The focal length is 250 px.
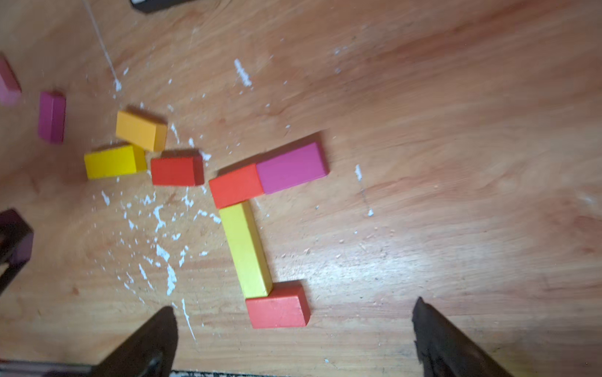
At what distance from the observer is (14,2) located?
0.333 meters

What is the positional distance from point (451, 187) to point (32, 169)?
0.559 metres

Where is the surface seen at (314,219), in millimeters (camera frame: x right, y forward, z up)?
(12, 233, -27)

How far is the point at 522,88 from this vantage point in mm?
166

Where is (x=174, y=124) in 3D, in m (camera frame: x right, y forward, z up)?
(-0.142, 0.270, 0.066)

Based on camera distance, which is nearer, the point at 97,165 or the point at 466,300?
the point at 466,300

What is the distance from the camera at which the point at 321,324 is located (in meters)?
0.247

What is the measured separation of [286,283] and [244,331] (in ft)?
0.269

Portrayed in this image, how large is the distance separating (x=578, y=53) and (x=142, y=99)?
378 millimetres

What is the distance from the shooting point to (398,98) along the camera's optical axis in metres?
0.192

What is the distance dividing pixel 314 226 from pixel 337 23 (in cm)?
16.4

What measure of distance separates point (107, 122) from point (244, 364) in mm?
319

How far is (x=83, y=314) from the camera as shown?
0.383 meters

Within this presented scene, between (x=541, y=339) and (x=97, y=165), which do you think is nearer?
(x=541, y=339)

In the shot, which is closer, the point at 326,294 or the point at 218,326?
the point at 326,294

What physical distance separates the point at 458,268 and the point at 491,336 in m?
0.054

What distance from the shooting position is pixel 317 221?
23.2 centimetres

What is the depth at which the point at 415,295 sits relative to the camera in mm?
212

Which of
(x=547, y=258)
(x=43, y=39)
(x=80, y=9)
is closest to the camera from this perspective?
(x=547, y=258)

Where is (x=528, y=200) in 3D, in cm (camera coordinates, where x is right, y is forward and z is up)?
(15.8, 17.5, -0.7)

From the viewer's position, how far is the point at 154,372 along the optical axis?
0.275ft

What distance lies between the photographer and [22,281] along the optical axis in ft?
1.404

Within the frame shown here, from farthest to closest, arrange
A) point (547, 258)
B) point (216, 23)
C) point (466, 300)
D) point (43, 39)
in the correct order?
point (43, 39) → point (216, 23) → point (466, 300) → point (547, 258)
